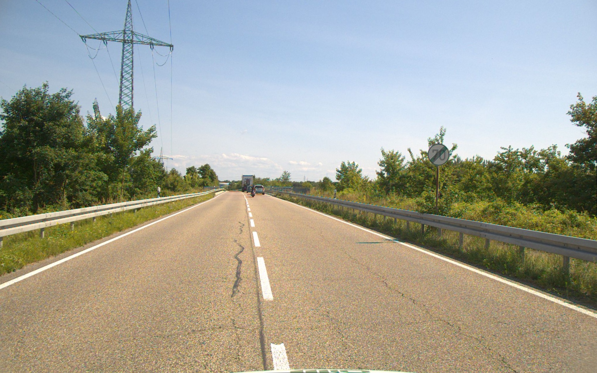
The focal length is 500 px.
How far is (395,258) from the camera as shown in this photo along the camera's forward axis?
422 inches

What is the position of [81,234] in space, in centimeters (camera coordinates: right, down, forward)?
(-551, 120, 1244)

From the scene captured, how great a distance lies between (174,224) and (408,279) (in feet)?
40.5

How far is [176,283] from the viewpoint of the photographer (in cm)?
778

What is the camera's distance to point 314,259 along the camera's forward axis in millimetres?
10538

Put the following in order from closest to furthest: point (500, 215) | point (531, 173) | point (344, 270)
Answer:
point (344, 270)
point (500, 215)
point (531, 173)

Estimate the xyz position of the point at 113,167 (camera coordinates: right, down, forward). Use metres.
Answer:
(-15.33, -1.24, 40.52)

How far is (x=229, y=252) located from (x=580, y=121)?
1528 cm

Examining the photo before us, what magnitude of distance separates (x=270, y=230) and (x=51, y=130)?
17799 millimetres

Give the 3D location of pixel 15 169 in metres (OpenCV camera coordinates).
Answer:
(-17.44, -0.82, 30.43)

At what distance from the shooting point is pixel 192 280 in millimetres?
8010

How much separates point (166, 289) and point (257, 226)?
38.3 ft

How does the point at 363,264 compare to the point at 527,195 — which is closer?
the point at 363,264

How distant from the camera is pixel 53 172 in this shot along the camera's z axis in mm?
30713

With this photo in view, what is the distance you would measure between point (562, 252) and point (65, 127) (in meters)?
28.7

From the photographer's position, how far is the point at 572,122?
19.3 metres

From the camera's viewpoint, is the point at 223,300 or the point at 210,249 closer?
the point at 223,300

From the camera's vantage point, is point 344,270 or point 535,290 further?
point 344,270

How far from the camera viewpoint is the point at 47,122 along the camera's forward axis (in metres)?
28.4

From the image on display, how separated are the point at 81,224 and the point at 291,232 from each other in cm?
631

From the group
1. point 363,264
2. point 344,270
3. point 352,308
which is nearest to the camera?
point 352,308

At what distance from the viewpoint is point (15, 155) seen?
29472 millimetres

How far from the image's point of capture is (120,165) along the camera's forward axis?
41.5 meters
